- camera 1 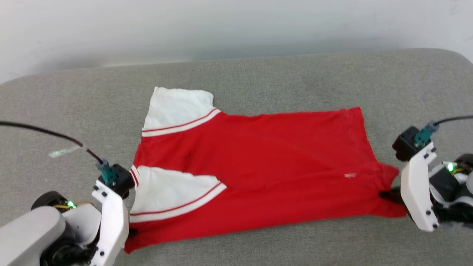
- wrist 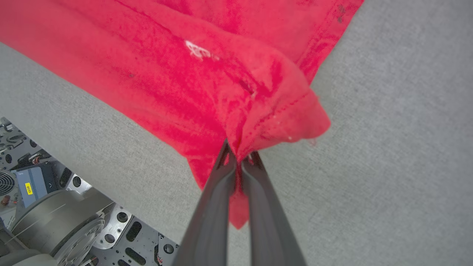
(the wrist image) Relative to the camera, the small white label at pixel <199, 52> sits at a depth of 15.1 centimetres.
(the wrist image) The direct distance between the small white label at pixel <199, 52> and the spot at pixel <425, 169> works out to 21.9 centimetres.
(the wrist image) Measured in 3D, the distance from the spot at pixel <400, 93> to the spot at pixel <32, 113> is 36.5 centimetres.
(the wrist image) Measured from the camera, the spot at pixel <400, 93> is 14.4 centimetres away.
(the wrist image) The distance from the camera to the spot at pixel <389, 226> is 15.7 centimetres.
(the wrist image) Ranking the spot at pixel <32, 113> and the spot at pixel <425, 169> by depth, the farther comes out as the spot at pixel <32, 113>.
